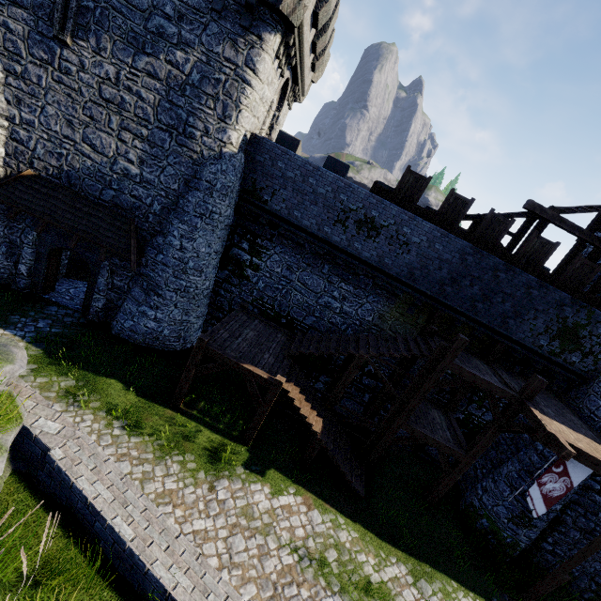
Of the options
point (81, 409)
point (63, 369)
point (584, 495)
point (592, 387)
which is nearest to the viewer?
point (81, 409)

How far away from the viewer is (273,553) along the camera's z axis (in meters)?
8.43

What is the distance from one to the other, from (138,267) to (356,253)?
9634 millimetres

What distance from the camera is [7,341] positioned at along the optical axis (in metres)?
4.90

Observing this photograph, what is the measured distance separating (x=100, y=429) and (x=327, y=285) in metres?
10.3

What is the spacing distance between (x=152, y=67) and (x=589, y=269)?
1890 cm

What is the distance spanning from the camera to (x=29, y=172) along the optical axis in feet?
38.6

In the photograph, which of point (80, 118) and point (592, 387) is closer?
point (80, 118)

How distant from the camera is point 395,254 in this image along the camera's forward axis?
1302 centimetres

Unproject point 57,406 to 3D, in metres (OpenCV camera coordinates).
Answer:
(-7.81, 3.40, 9.67)

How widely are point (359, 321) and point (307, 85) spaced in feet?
49.6

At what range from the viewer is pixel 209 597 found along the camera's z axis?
3596 millimetres

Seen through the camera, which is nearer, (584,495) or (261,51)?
(261,51)

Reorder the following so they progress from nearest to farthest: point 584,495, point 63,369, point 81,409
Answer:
point 81,409 → point 63,369 → point 584,495

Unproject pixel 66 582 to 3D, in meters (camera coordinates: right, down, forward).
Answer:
(-2.72, 3.28, 3.49)

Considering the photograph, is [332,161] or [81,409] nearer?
[81,409]

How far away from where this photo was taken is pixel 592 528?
37.8 ft

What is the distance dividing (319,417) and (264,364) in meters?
3.03

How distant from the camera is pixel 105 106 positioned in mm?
11102

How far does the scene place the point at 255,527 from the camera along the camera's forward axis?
8836mm

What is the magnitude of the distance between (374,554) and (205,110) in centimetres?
1642

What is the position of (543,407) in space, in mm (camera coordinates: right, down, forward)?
(8899, 3907, 11016)

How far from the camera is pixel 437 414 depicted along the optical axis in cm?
1374
